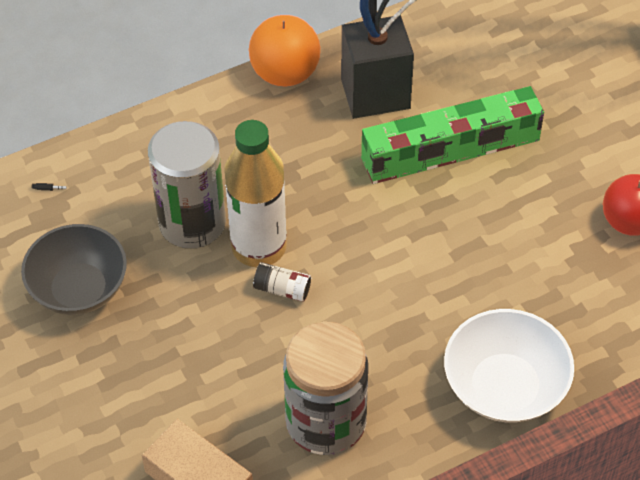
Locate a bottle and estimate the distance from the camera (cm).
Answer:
(255, 197), 145.2 cm

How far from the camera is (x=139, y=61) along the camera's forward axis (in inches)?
101.66

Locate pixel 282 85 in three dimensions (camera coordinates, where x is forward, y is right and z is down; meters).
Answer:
(1.655, -0.039, -0.160)

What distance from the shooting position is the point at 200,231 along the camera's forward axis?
1.532 metres

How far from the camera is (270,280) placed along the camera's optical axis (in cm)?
150.7

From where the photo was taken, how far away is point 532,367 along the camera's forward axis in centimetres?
147.3

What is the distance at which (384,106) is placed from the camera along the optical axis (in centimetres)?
164.2

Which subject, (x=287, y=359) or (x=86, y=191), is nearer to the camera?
(x=287, y=359)

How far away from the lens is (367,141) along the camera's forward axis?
1.573m

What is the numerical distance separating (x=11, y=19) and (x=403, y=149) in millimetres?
1250

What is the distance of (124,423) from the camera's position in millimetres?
1447

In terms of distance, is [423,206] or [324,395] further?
[423,206]

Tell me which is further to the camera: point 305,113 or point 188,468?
point 305,113

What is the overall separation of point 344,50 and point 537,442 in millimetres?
797

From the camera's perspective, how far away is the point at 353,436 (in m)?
1.411

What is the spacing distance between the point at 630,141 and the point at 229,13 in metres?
1.146

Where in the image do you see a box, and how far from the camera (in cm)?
(451, 134), 157.6 cm

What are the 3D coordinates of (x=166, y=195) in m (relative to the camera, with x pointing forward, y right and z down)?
(1.490, -0.143, -0.041)

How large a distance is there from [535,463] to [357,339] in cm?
48.4
